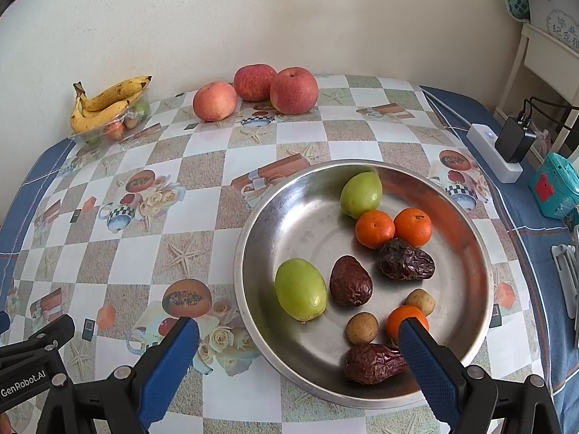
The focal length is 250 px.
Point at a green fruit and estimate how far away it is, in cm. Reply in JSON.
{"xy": [301, 290], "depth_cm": 18.2}
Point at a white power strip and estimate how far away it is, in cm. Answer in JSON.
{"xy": [481, 136], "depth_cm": 29.4}
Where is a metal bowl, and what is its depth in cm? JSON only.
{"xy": [298, 220], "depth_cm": 24.8}
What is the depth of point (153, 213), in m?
0.268
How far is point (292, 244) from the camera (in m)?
0.237
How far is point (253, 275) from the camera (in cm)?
20.3
